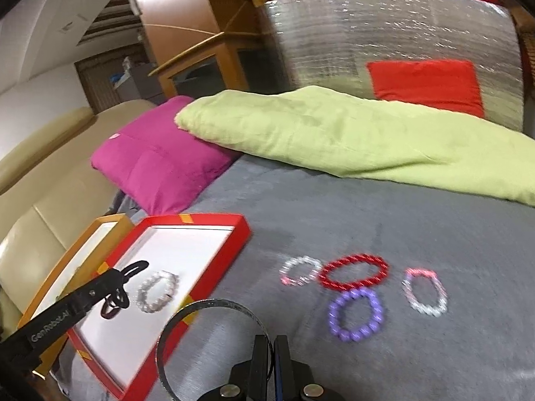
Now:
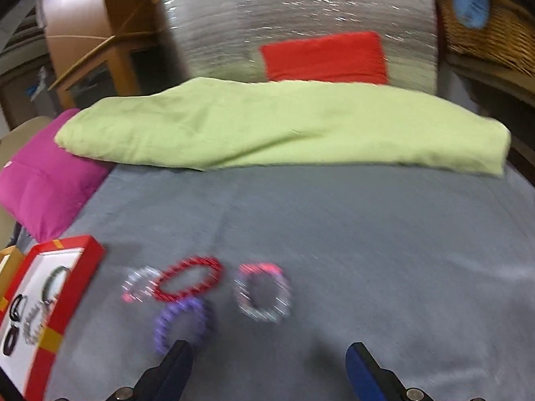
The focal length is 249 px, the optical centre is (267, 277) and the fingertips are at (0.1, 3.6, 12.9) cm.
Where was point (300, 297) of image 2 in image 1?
[452, 299]
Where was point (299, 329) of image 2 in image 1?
[456, 324]
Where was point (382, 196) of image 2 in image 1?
[497, 226]
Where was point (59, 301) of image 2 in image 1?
[204, 274]
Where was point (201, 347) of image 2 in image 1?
[379, 332]
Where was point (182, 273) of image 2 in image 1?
[347, 266]
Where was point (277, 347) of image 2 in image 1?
[441, 336]
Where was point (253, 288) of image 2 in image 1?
[415, 287]
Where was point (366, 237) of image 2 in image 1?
[491, 258]
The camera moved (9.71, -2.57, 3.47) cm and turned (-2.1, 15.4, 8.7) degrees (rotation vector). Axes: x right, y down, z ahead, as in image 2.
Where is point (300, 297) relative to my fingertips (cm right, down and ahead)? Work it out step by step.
In image 1: (452, 299)
Lens distortion: too large to triangulate
Estimated depth ≈ 19.7 cm
Right of the camera = (x - centre x) * depth / focal length = (300 - 267) * 19.7 / 249 = 2.6 cm
Down from the camera = (y - centre y) * depth / focal length = (297 - 277) * 19.7 / 249 = 1.6 cm
From the fingertips = (right, down, depth) - fingertips = (2.6, 1.6, 19.7) - (0.1, 3.6, 12.9) = (2.5, -2.0, 6.8) cm
Between the fingers? no
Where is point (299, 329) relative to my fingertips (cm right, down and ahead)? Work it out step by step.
In image 1: (456, 324)
Lens distortion: too large to triangulate
Estimated depth ≈ 18.0 cm
Right of the camera ≈ 2.4 cm
Down from the camera ≈ 3.9 cm
From the fingertips = (right, down, depth) - fingertips = (2.4, 3.9, 18.0) - (0.1, 3.6, 12.9) = (2.3, 0.3, 5.1) cm
Between the fingers? no
